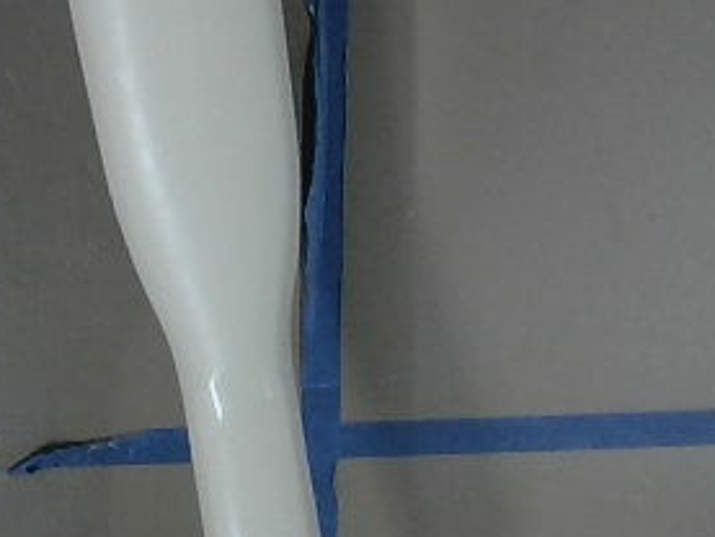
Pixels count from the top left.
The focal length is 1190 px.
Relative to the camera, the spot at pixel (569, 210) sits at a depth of 11.8 inches.
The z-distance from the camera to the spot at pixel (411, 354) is 11.9 inches.
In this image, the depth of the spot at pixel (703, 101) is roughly 11.7 inches.
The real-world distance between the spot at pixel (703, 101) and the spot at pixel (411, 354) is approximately 3.6 inches.
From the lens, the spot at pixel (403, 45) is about 11.0 inches away.
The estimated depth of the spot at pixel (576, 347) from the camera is 12.2 inches.
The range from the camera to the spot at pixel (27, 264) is 11.0 inches.
